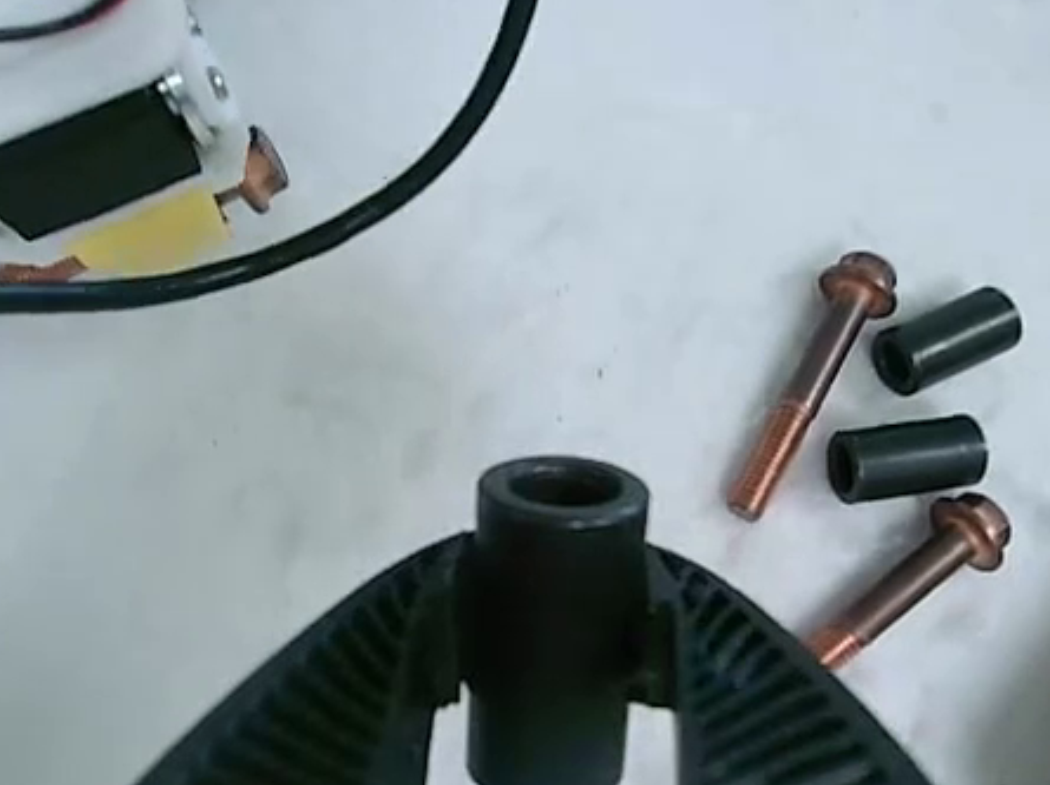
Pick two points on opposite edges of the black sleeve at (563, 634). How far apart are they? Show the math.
Physical span ≈ 2.2 cm
Endpoints: (456, 634), (647, 634)
Apparent span = 647 - 456 = 191 px
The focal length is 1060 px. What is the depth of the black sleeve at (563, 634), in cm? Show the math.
Distance from the camera = focal length · physical span / apparent span = 1060 · 2.2 / 191 = 12.2 cm
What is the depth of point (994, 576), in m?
0.262
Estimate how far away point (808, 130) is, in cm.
29.8
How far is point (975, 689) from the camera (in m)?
0.252
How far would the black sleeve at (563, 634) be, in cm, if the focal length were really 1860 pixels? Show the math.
Distance from the camera = focal length · physical span / apparent span = 1860 · 2.2 / 191 = 21.4 cm
